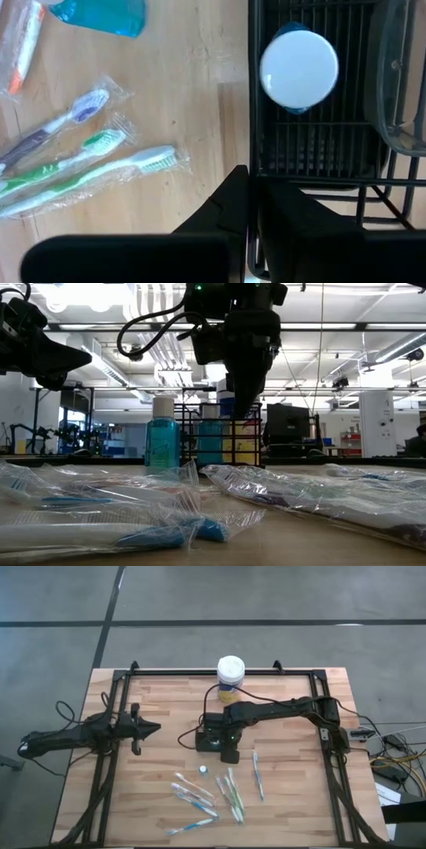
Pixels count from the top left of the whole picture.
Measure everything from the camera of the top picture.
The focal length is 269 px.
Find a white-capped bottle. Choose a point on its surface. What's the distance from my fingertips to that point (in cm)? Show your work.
Where the fingertips would meet: pixel (257, 179), depth ≈ 10.9 cm
White-capped bottle: pixel (299, 66), depth ≈ 7.9 cm
Ahead = object depth - fingertip depth = 7.9 - 10.9 = -3.0 cm
Right of the fingertips ≈ 1.0 cm
Down from the fingertips ≈ -3.8 cm
Straight-line distance = √(ahead² + right² + down²) = √((-3.0)² + 1.0² + (-3.8)²) = 4.9 cm
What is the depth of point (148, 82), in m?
0.191
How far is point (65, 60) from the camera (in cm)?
19.6
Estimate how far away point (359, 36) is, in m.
0.153
